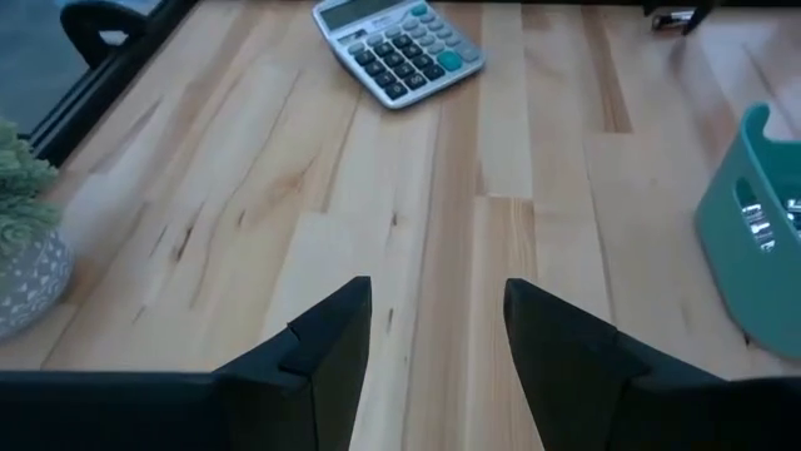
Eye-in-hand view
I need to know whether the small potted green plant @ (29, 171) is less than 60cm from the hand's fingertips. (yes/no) Yes.
